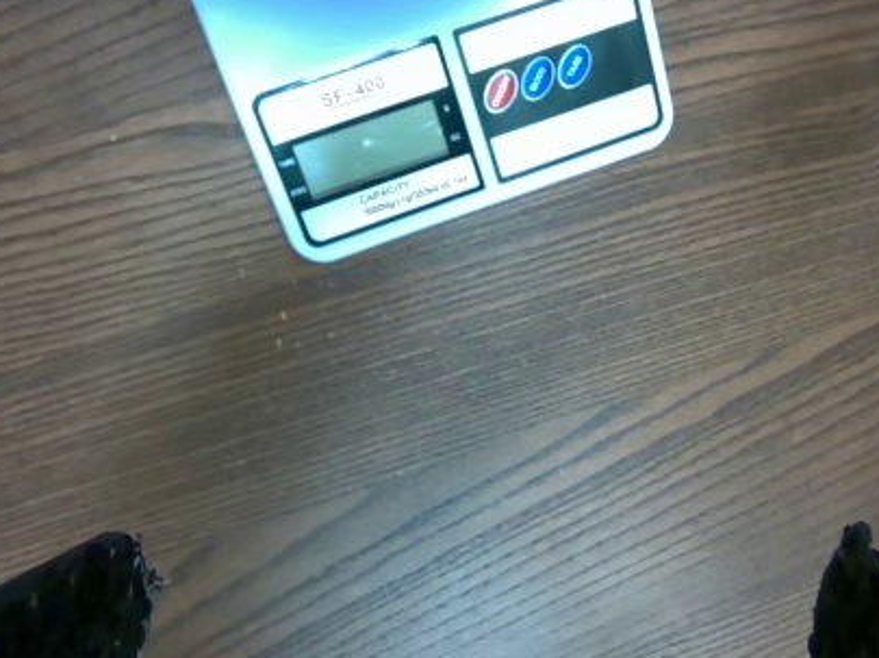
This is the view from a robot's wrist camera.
Looking at the wrist camera feed, what's the up/down separation between the scale at pixel (439, 59) and the gripper's pointing line? (in inches) A rough figure will do. Digits only. Count up as positive. +2
fingertips to the scale at pixel (439, 59), forward component along the tool axis only? (in inches) A rough figure will do. Digits only. 7
Before grasping the scale at pixel (439, 59), should you move the gripper right? Return a boolean. false
